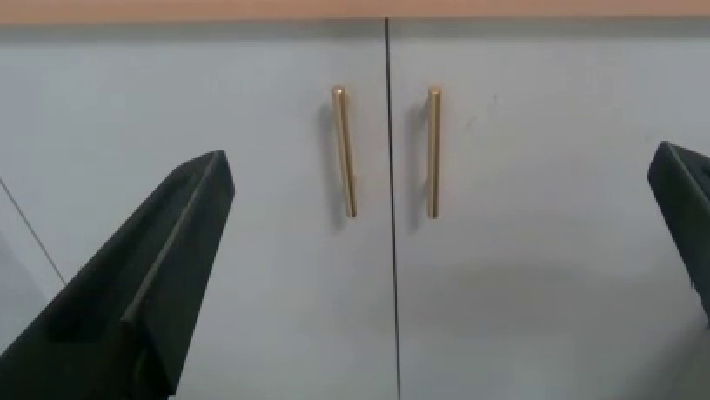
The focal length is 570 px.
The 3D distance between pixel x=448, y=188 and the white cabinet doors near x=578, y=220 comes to 14.5 cm.
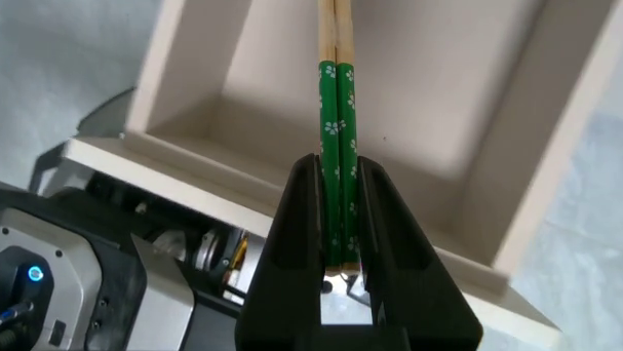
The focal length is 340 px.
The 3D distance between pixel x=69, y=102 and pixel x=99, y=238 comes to 76.8 cm.
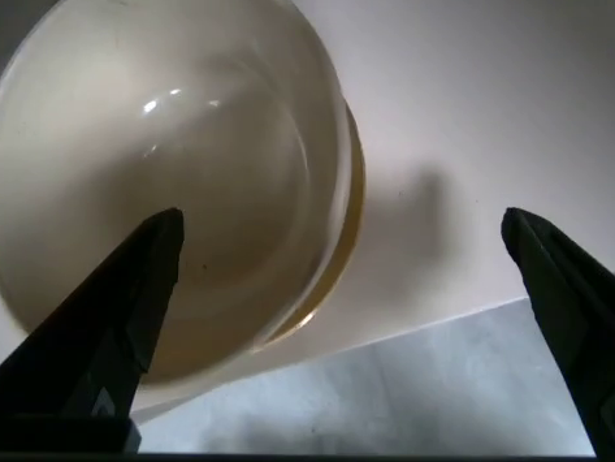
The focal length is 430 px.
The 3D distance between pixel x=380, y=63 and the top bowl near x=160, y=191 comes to 11.4 cm.
